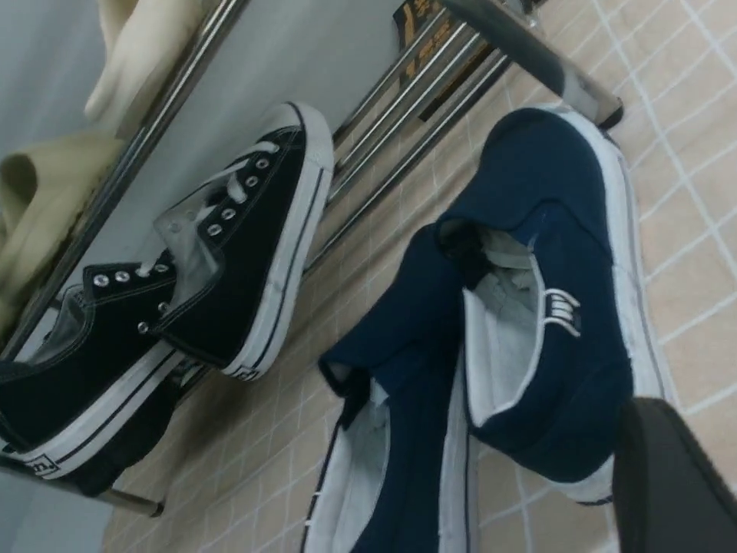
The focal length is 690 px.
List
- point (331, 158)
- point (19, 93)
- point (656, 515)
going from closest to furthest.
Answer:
point (656, 515) → point (331, 158) → point (19, 93)

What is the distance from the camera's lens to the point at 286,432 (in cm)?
62.4

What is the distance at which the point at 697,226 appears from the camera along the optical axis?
32.7cm

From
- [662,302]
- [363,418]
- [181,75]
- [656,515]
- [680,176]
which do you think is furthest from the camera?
[181,75]

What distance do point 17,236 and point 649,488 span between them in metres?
0.633

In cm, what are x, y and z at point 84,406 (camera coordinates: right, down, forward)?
(-20.7, 9.6, 53.4)

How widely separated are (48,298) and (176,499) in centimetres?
27.1

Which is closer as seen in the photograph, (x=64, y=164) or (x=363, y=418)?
(x=363, y=418)

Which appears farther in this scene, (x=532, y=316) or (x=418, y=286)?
(x=418, y=286)

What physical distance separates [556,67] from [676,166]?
0.098 m

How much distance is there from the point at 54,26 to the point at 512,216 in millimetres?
668

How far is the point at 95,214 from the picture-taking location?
56.7 cm

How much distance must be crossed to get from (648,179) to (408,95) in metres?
0.353

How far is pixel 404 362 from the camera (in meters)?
0.381

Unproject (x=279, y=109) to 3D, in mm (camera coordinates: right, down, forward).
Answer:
(-78, -147, 629)

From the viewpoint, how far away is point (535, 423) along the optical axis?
26.4 cm

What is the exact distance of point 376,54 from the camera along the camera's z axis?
80.6cm

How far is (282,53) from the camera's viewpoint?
0.781m

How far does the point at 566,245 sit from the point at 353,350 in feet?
0.430

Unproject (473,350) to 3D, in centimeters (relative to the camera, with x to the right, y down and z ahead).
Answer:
(5.0, 3.6, 33.2)

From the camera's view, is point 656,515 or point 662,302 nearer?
point 656,515

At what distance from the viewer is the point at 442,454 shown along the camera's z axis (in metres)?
0.371

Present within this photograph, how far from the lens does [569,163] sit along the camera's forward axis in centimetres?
37.6
